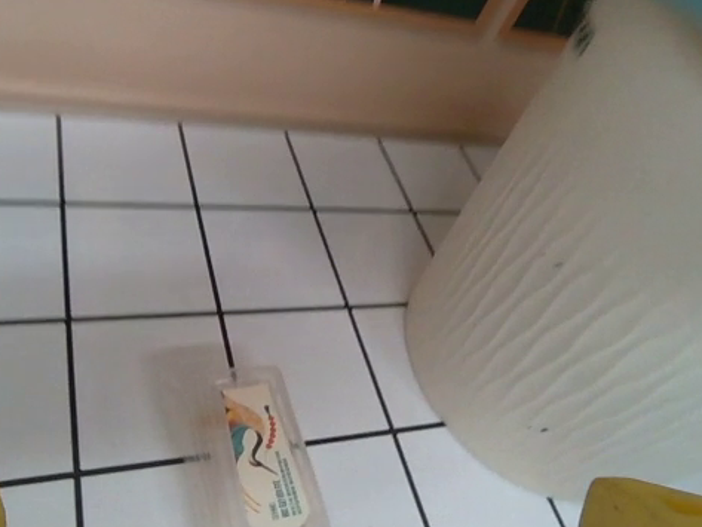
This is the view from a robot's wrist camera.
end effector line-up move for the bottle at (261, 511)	Left 12mm and down 142mm
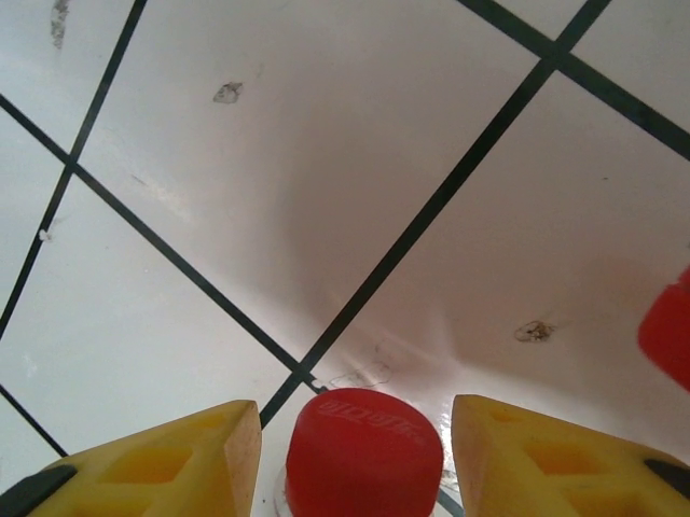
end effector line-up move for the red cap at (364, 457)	Right 2mm and down 0mm
